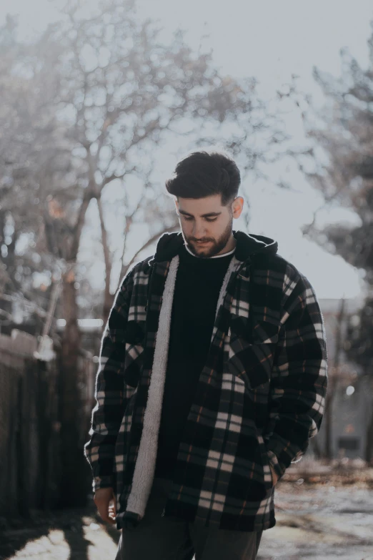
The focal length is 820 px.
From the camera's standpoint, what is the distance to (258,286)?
2.90m

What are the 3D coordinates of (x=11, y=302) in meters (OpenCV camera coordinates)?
(-4.87, 0.63, 22.66)

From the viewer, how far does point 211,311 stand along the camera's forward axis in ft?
9.45

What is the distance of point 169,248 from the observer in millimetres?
3074

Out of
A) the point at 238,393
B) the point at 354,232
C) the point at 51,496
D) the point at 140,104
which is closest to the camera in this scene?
the point at 238,393

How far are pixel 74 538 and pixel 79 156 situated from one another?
7.71m

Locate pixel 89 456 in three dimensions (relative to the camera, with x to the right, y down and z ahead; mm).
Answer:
(-346, 631, 2920)

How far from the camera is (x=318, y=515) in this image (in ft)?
31.1

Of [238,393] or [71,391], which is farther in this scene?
[71,391]

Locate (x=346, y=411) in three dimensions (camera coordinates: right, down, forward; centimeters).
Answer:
(871, 714, 4434)

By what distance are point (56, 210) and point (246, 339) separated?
37.3ft

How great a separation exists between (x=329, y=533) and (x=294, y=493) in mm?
5531

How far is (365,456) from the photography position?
93.1 feet

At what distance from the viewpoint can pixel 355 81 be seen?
862 inches

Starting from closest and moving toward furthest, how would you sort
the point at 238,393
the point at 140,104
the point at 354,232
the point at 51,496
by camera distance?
the point at 238,393 → the point at 51,496 → the point at 140,104 → the point at 354,232

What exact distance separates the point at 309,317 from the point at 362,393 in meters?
41.5

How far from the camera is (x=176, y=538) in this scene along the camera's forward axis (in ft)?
8.91

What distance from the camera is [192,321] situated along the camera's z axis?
2.88 m

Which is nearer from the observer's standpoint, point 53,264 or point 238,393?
point 238,393

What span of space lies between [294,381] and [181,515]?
0.60 m

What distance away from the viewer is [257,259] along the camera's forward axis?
2.96 m

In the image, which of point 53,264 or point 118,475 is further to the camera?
point 53,264

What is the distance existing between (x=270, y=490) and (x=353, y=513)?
7338 mm
